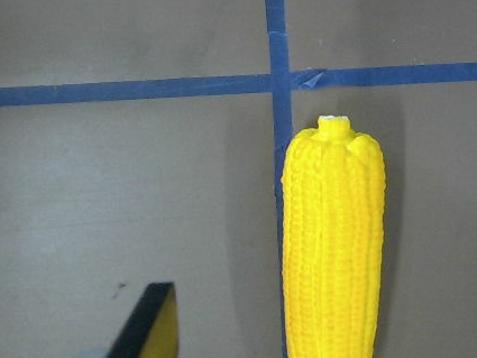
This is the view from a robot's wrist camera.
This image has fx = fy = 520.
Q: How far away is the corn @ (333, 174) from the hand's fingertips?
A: About 3.1 inches.
